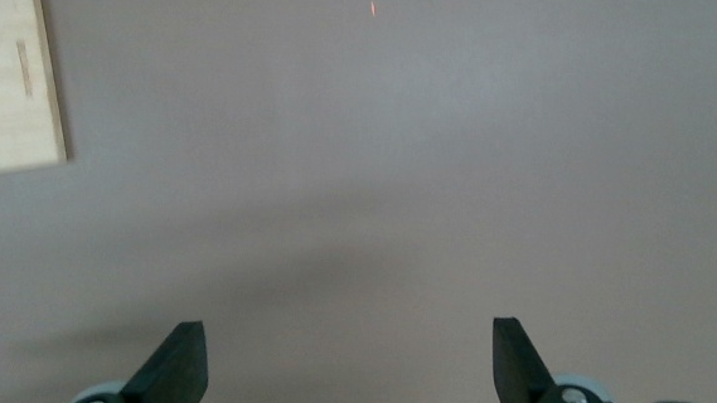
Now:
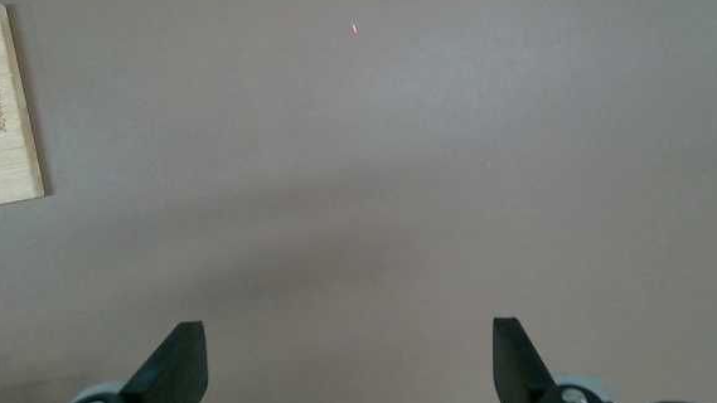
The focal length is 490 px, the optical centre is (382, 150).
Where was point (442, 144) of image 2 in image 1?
[453, 123]
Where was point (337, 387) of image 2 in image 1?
[343, 356]
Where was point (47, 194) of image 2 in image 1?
[68, 160]
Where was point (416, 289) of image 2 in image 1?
[423, 262]
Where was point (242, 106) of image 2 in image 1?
[262, 80]
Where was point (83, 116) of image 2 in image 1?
[107, 85]
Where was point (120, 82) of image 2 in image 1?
[144, 53]
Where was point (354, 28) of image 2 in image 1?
[372, 9]
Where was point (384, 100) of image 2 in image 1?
[399, 79]
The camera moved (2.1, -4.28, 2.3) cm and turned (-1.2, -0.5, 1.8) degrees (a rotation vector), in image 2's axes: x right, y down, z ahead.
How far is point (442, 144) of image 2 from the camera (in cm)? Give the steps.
Match in image 1: (453, 123)
Lens distortion: small
Without the rotation = (453, 123) rotated by (1.2, 0.5, -1.8) degrees = (456, 110)
Parallax in y = 110 − 144 = -34 px
Pixels from centre = 110 − 150 = -40 px
Depth = (focal length × move down − pixels from centre × move ahead) / parallax = (490 × (-4.28) − (-40) × 2.3) / (-34) = (-2097.2 − (-92)) / (-34) = -2005.2 / (-34) = 59.0 cm
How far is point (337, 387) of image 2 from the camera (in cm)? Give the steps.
Match in image 1: (343, 356)
Lens distortion: small
Without the rotation = (343, 356) rotated by (1.2, 0.5, -1.8) degrees = (354, 345)
Parallax in y = 345 − 387 = -42 px
Pixels from centre = 345 − 150 = 195 px
Depth = (focal length × move down − pixels from centre × move ahead) / parallax = (490 × (-4.28) − 195 × 2.3) / (-42) = (-2097.2 − 448.5) / (-42) = -2545.7 / (-42) = 60.6 cm
